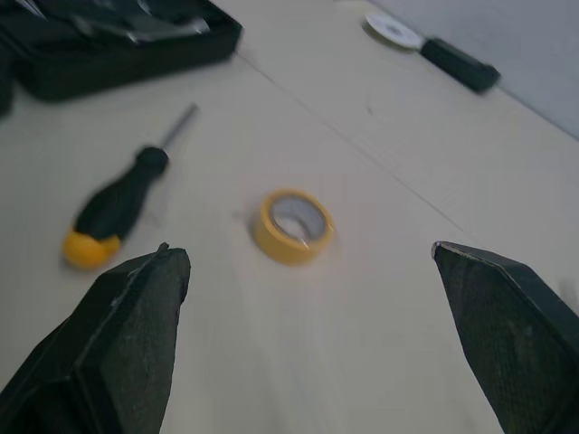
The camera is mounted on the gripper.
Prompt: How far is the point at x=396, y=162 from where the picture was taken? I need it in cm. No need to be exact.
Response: 35 centimeters

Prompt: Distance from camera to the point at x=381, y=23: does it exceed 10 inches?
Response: yes

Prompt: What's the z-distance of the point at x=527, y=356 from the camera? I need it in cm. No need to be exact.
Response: 6 centimeters

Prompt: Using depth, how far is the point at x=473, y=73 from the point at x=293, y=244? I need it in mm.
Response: 505 millimeters

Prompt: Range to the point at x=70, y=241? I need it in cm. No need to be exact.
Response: 18 centimeters

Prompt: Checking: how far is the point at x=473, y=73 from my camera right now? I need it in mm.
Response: 565 millimeters

